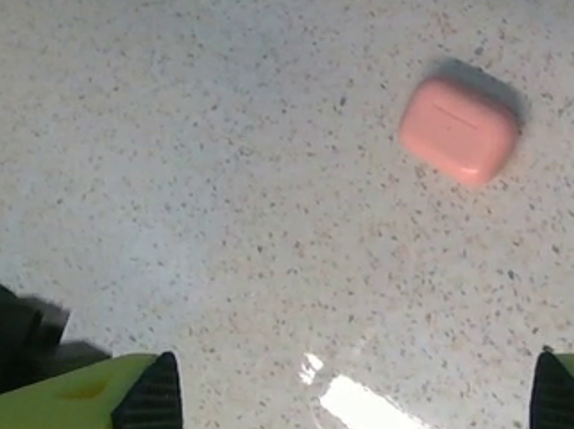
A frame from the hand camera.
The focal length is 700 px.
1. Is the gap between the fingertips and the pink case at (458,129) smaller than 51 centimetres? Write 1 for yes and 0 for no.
1
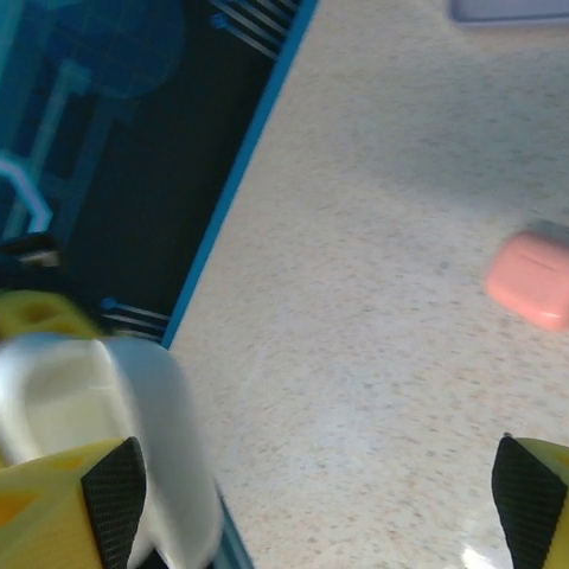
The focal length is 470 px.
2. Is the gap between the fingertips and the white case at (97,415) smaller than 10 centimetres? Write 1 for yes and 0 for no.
1
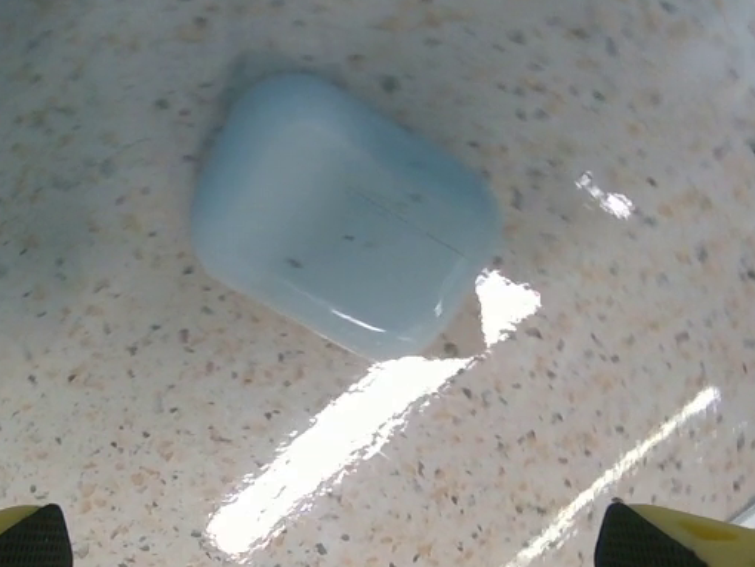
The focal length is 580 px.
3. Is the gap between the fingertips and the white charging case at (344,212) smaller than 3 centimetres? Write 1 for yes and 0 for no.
0
